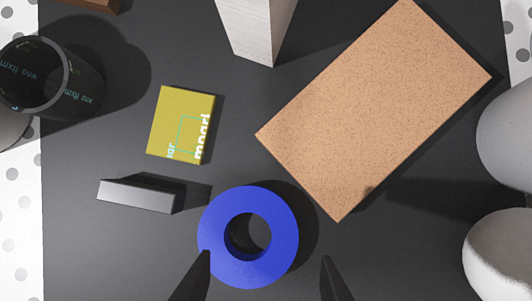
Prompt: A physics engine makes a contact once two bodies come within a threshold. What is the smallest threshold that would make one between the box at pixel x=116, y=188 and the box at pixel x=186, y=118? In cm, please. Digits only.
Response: 2.1

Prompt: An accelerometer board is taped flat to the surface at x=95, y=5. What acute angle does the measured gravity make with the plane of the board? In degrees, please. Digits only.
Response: 1

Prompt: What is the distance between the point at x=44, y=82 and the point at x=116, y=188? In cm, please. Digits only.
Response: 10.2

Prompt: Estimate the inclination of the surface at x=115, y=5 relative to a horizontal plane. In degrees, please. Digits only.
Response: 90

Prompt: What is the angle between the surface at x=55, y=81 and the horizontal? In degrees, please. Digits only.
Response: 0

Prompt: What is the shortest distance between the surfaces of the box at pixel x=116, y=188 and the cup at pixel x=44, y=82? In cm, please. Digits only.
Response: 4.9

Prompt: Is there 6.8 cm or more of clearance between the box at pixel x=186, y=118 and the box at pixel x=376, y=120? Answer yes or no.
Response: no

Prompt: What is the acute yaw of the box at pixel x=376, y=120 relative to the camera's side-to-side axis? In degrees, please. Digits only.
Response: 43

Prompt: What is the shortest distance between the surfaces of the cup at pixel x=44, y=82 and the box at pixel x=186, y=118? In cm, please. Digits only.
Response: 4.3

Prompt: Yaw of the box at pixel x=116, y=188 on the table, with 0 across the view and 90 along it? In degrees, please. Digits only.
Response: 11

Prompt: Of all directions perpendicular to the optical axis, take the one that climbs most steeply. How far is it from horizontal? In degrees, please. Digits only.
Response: 5

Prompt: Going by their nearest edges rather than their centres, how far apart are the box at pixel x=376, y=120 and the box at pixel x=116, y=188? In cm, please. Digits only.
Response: 6.4

